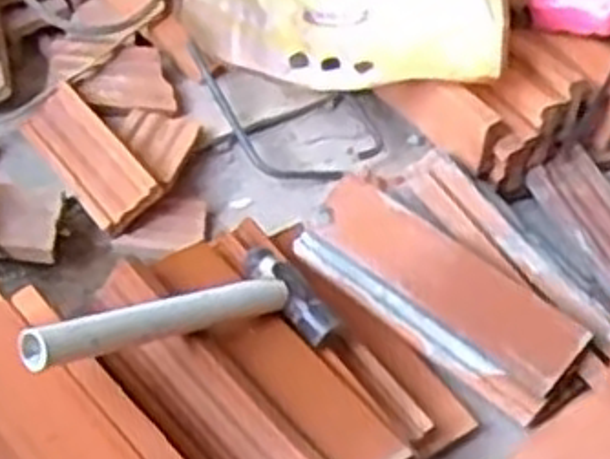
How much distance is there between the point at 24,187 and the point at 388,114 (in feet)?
1.148

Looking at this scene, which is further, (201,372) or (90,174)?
(90,174)

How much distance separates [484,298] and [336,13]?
0.307m

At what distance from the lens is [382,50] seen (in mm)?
994

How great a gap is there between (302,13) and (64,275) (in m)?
0.321

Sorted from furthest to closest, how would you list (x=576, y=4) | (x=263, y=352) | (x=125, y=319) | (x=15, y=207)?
(x=576, y=4) → (x=15, y=207) → (x=263, y=352) → (x=125, y=319)

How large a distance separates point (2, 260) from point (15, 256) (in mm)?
22

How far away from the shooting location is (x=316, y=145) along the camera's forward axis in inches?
41.23

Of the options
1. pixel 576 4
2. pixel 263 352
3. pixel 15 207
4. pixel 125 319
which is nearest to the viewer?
pixel 125 319

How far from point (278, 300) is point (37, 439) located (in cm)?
20.2

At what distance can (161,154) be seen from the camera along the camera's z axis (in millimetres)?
980

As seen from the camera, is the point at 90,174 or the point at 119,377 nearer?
the point at 119,377

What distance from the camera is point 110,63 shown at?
1.021 metres

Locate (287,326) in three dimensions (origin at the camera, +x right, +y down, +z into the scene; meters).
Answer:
(-0.013, 0.071, 0.826)

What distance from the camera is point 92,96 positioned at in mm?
1004

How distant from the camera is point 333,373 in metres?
0.818

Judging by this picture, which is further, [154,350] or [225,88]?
[225,88]

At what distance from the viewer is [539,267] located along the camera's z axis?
92.1 cm

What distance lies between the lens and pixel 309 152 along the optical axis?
1040 millimetres

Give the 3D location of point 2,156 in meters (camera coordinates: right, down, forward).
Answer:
(-0.260, -0.064, 0.962)

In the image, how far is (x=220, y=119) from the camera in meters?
1.027

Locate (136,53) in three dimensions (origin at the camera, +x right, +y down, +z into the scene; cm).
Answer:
(-15.3, -15.9, 103.0)

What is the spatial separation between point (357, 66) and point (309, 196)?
0.389 feet
